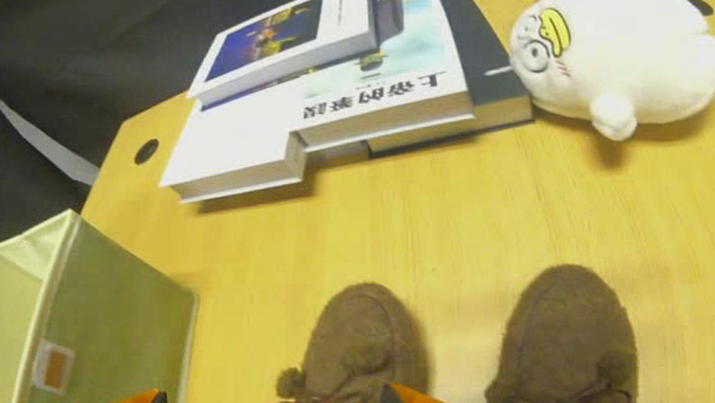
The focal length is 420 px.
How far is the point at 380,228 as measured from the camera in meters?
0.365

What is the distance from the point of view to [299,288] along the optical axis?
35.9 centimetres

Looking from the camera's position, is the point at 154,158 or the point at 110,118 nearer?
the point at 154,158

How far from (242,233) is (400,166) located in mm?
181

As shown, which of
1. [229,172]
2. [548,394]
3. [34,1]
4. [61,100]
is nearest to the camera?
[548,394]

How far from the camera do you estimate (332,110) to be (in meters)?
0.373

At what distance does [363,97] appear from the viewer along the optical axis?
14.35 inches

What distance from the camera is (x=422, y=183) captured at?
37.5cm

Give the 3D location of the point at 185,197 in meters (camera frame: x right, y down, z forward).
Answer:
(-0.192, -0.007, 0.451)

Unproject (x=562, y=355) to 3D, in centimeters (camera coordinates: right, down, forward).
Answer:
(10.9, 8.6, 18.7)

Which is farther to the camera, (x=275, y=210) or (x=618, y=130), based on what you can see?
(x=275, y=210)

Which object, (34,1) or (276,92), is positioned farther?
(34,1)

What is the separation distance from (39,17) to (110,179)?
0.426 metres

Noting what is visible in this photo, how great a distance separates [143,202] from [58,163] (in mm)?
709

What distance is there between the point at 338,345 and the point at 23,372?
0.211 metres

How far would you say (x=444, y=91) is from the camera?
32.7 centimetres

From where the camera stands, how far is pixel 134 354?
0.294 m

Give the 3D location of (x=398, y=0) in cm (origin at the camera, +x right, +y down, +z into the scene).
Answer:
(5.9, -27.2, 45.4)

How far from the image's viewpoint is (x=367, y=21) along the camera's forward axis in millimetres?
395

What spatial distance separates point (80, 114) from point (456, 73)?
86.7 cm

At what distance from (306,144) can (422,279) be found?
18.5 centimetres

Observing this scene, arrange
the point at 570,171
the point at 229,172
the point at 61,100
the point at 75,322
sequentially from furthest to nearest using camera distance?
the point at 61,100 → the point at 229,172 → the point at 570,171 → the point at 75,322

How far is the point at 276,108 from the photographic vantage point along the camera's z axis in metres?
0.415
